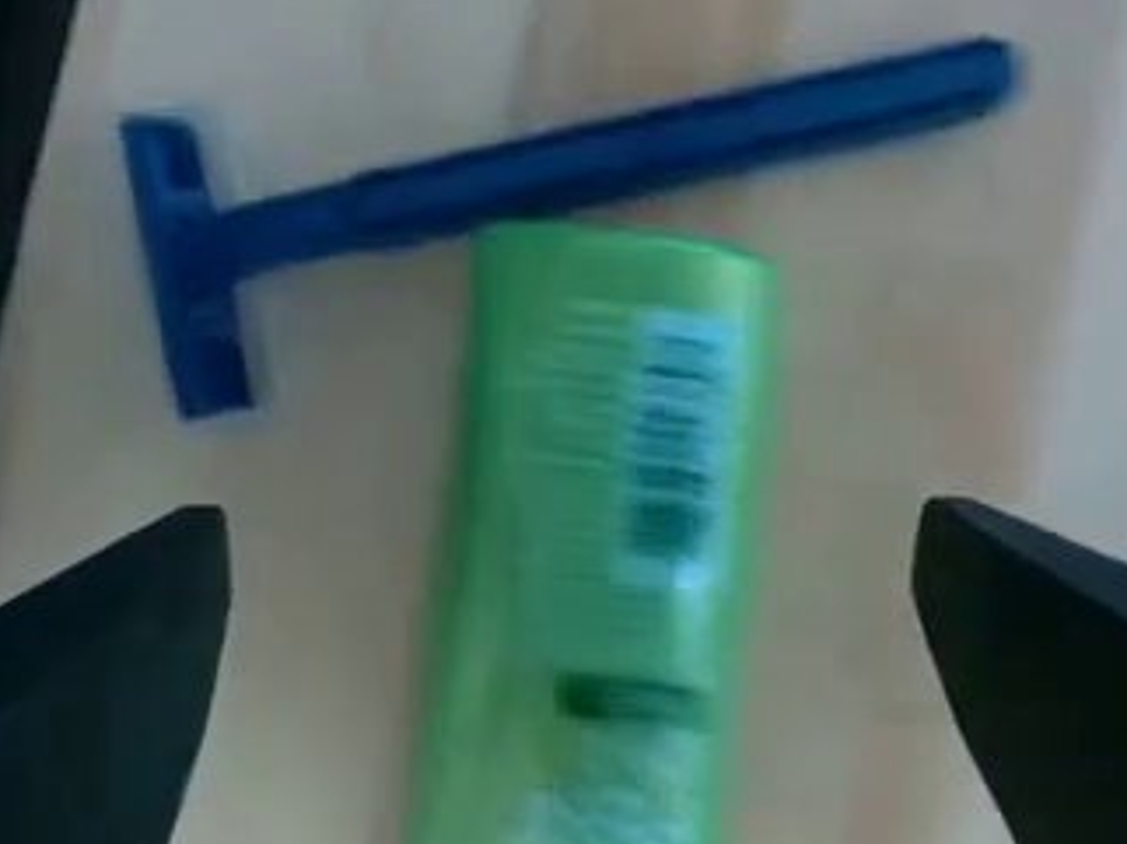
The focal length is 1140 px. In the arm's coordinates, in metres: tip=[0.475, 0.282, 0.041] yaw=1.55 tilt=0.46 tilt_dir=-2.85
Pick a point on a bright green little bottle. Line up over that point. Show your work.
Bright green little bottle: at (596, 590)
Where the gripper would land: (606, 564)
Gap right in the image ≈ -0.002 m
Gap up in the image ≈ -0.003 m
Image right, in the arm's axes = (cos(yaw), sin(yaw)) = (cos(1.55), sin(1.55)) = (0.021, 1.000)
Image up, in the arm's axes = (-sin(yaw), cos(yaw)) = (-1.000, 0.021)
Move = gap right * image right + gap up * image up = -0.002 * (0.021, 1.000) + (-0.003) * (-1.000, 0.021) = (0.003, -0.002) m
New position = tip + move = (0.475, 0.282) + (0.003, -0.002) = (0.478, 0.280) m
Distance to move = sqrt(0.003^2 + (-0.002)^2) = 0.004 m
Already lined up (within 0.02 m)? 0.004 < 0.02, so yes
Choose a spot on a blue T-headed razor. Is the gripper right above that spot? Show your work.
Blue T-headed razor: at (533, 176)
Where the gripper would land: (606, 564)
Gap right in the image ≈ -0.010 m
Gap up in the image ≈ 0.046 m
Image right, in the arm's axes = (cos(yaw), sin(yaw)) = (cos(1.55), sin(1.55)) = (0.021, 1.000)
Image up, in the arm's axes = (-sin(yaw), cos(yaw)) = (-1.000, 0.021)
Move = gap right * image right + gap up * image up = -0.010 * (0.021, 1.000) + 0.046 * (-1.000, 0.021) = (-0.046, -0.009) m
New position = tip + move = (0.475, 0.282) + (-0.046, -0.009) = (0.429, 0.273) m
Distance to move = sqrt((-0.046)^2 + (-0.009)^2) = 0.047 m
Lined up (within 0.02 m)? 0.047 >= 0.02, so no
